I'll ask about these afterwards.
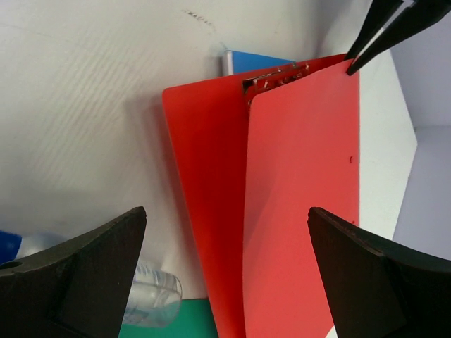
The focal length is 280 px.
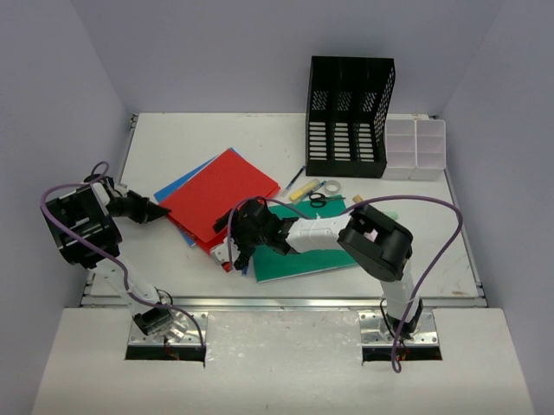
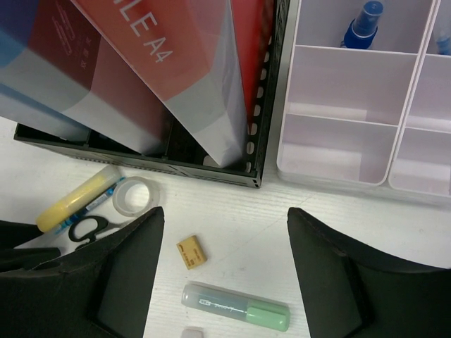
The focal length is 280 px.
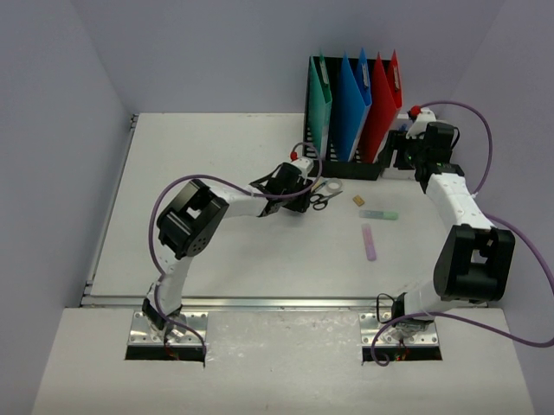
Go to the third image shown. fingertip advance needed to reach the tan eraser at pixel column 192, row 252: 2 inches
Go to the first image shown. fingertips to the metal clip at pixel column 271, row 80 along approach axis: 4 inches
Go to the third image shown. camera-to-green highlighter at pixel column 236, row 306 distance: 12 inches
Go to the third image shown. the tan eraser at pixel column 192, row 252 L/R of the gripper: left
